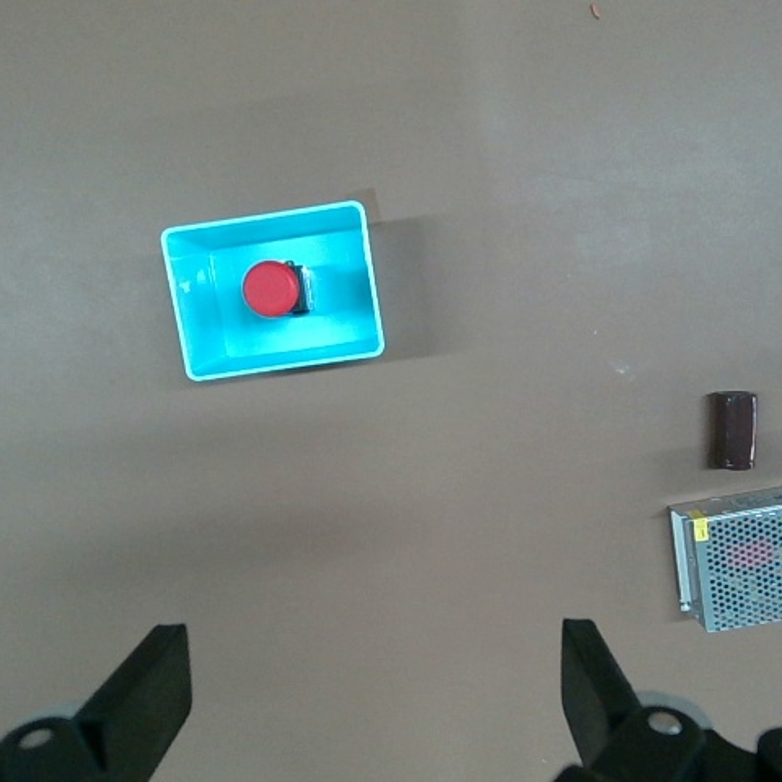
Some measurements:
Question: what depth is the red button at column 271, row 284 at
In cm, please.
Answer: ~43 cm

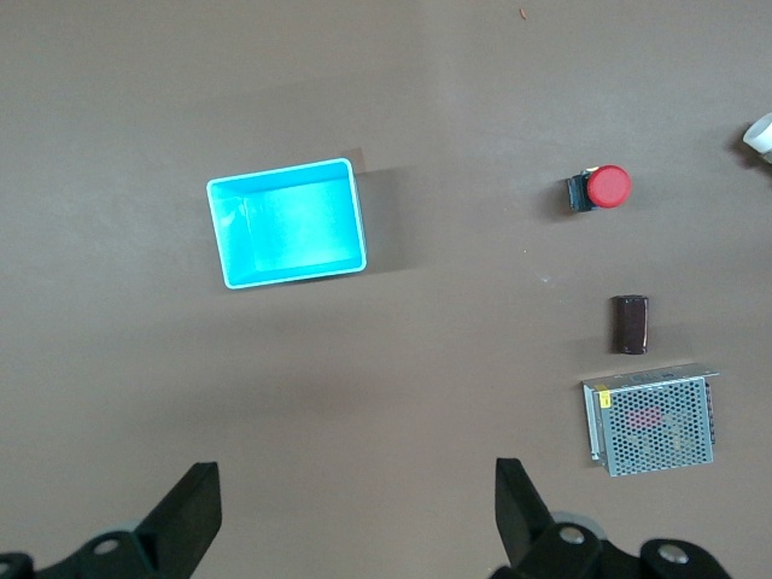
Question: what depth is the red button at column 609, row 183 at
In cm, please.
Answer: ~42 cm

